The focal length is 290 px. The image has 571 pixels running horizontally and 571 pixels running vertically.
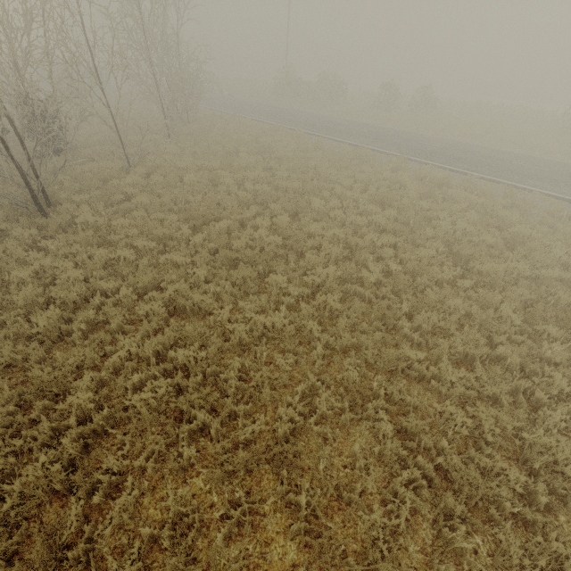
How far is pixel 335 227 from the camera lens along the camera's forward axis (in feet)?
30.9

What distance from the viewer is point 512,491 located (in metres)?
4.18

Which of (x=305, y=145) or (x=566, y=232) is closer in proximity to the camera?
(x=566, y=232)

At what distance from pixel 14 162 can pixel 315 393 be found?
10797 mm

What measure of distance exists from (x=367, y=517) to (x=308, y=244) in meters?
6.57

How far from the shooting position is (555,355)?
567 centimetres

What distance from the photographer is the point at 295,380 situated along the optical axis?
548cm

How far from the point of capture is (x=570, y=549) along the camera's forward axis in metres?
3.24

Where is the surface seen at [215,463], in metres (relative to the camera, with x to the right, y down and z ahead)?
(-1.06, 2.70, 4.33)

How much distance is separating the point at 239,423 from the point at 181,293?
3.35 meters

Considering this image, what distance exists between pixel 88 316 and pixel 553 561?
826 centimetres

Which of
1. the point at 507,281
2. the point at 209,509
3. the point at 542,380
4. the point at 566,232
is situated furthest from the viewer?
the point at 566,232

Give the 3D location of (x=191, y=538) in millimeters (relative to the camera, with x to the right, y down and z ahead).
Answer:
(-1128, 3030, 3420)

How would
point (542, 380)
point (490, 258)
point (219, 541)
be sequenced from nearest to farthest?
1. point (219, 541)
2. point (542, 380)
3. point (490, 258)

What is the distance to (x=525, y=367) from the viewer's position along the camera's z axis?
18.7 feet

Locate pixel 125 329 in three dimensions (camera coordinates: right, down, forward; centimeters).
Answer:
(-350, 96, 623)

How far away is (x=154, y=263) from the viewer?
8.13 meters

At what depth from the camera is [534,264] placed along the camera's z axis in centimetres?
831

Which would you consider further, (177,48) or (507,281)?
(177,48)

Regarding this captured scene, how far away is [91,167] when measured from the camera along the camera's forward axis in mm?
13188

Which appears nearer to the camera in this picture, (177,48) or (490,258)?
(490,258)
